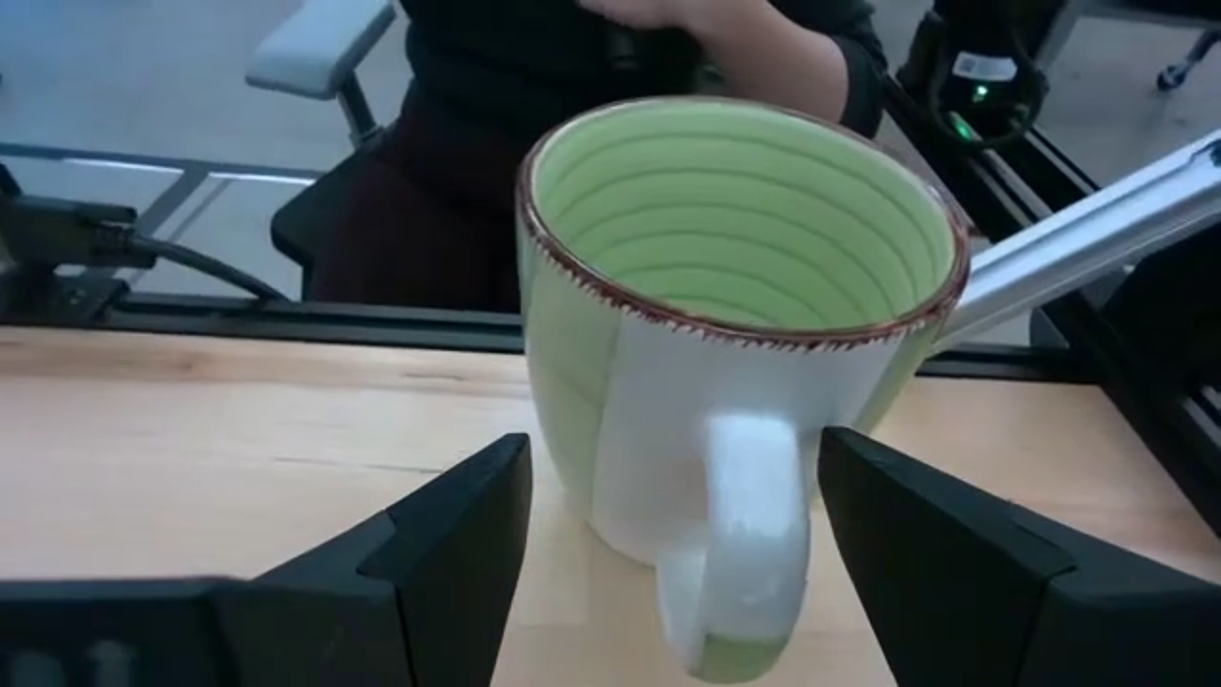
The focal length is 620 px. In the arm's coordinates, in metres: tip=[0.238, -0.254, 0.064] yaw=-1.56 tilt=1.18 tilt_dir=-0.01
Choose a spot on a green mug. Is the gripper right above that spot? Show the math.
Green mug: pixel (735, 344)
Going straight down, the gripper lands at: (643, 639)
Error right in the image ≈ 0.009 m
Error up in the image ≈ 0.009 m
Image right, in the arm's axes = (cos(yaw), sin(yaw)) = (cos(-1.56), sin(-1.56)) = (0.011, -1.000)
Image up, in the arm's axes = (-sin(yaw), cos(yaw)) = (1.000, 0.011)
Move = error right × image right + error up × image up = 0.009 × (0.011, -1.000) + 0.009 × (1.000, 0.011) = (0.009, -0.009) m
Target = tip + move = (0.238, -0.254) + (0.009, -0.009) = (0.247, -0.263) m
Distance to move = √(0.009² + (-0.009)²) = 0.013 m
Lined up (within 0.02 m)? 0.013 < 0.02, so yes
